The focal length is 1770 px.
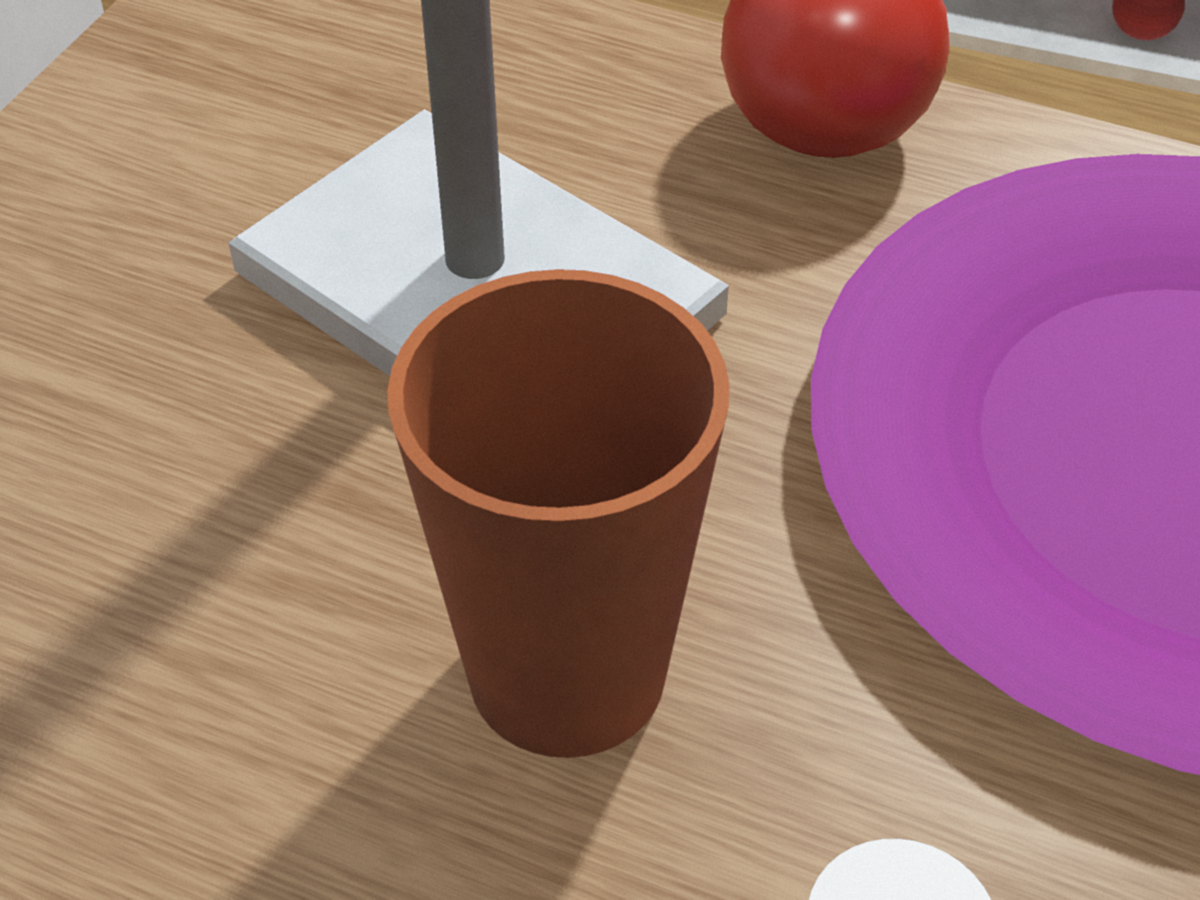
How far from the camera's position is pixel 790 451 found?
0.465 m

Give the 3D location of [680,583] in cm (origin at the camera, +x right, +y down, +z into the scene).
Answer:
(1.7, 2.8, 36.8)

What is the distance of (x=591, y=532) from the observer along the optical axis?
32.7 centimetres

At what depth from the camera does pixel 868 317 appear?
47.7 cm

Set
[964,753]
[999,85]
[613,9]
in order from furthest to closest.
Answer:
[999,85] > [613,9] > [964,753]

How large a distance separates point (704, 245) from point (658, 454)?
0.483 ft

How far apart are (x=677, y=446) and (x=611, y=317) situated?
31mm

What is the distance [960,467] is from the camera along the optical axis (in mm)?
452

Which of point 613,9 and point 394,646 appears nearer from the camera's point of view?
point 394,646

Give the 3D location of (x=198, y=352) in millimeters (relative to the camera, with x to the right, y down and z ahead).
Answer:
(-111, -27, 489)

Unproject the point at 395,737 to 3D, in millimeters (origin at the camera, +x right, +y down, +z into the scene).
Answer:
(-47, 66, 408)

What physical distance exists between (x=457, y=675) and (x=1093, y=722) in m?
0.146

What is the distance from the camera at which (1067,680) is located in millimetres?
402

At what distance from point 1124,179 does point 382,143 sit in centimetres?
21.8

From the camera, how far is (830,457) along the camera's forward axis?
44.3cm

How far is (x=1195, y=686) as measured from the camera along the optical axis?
404mm

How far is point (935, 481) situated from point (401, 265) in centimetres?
15.8

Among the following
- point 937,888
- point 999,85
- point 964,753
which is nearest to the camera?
point 937,888

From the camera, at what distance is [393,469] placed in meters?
0.461

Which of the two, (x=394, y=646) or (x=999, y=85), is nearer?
(x=394, y=646)

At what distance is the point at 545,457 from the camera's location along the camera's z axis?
1.305 ft

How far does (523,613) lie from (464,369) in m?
0.054
